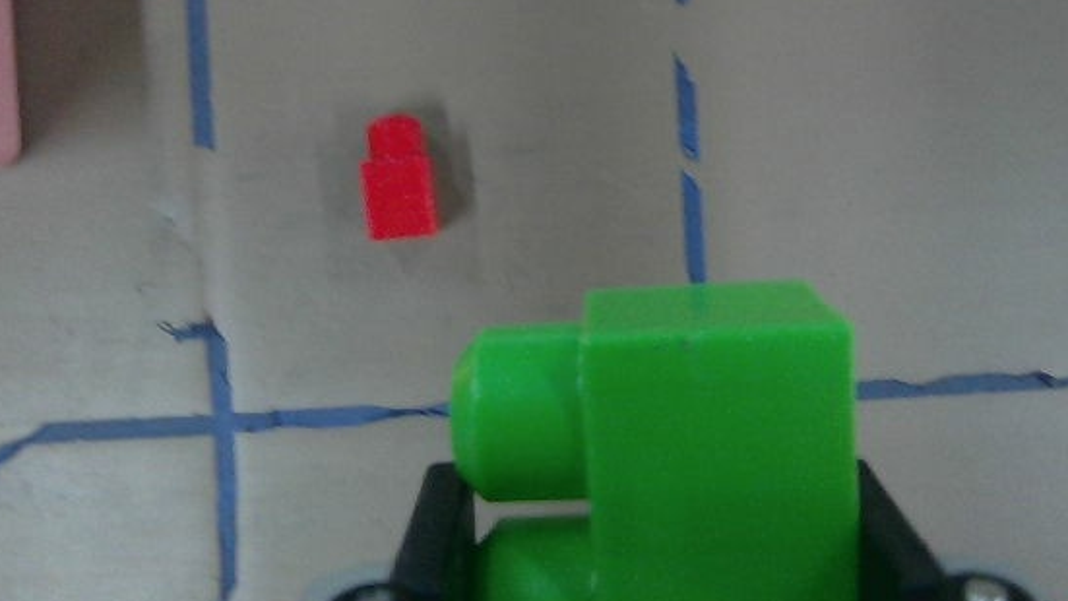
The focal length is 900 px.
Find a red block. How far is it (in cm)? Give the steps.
Pixel: (396, 175)
Opposite edges: (390, 117), (404, 236)
Span in the image = √((404 − 390)² + (236 − 117)²) = 120 px
Real span ≈ 5.7 cm
Distance from the camera = focal length × real span ÷ span in the image = 900 × 5.7 ÷ 120 = 42.8 cm
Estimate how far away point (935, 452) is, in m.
0.46
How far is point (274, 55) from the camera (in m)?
0.44
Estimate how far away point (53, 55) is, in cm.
43.4
